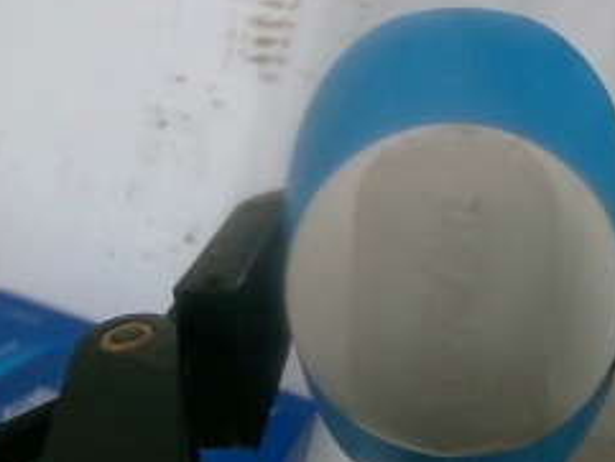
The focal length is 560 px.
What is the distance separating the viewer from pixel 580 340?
6.6 cm

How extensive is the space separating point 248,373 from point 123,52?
34.2cm

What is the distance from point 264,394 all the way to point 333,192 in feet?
0.117

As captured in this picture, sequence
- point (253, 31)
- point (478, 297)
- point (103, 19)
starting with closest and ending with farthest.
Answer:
point (478, 297), point (253, 31), point (103, 19)

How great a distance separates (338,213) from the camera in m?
0.070

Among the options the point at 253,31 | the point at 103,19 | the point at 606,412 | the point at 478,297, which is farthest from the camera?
the point at 606,412

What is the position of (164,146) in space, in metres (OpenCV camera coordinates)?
(-0.091, -0.055, 0.375)

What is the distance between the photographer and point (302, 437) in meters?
0.341

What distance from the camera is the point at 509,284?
6.6cm

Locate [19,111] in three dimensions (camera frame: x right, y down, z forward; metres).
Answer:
(-0.192, -0.081, 0.402)

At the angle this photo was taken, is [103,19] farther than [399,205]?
Yes

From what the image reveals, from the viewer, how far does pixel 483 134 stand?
0.064 m

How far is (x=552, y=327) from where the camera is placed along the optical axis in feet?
0.217

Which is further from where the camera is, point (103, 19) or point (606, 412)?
point (606, 412)

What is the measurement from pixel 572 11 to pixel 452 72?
0.278 m

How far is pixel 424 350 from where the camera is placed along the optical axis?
0.070 meters

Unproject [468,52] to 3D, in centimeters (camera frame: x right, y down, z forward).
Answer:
(2.3, -2.6, 7.6)

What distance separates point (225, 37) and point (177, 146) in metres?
0.077

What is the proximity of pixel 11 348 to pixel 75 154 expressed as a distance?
0.128m

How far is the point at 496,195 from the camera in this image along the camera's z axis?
0.210ft

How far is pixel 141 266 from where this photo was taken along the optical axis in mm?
391

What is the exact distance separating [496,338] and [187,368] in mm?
41
